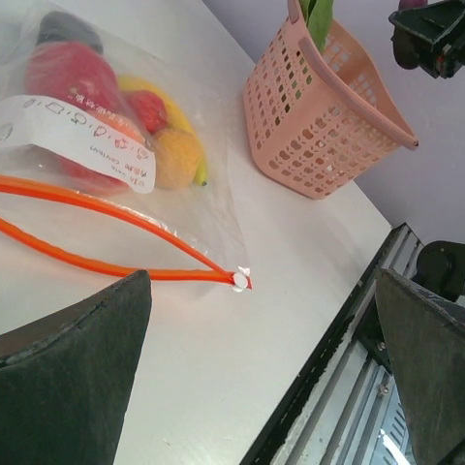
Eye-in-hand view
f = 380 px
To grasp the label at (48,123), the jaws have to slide left.
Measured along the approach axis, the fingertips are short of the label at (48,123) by 14.1 cm.
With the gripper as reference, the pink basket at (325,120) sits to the right.
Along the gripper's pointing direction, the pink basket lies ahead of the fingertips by 32.2 cm.
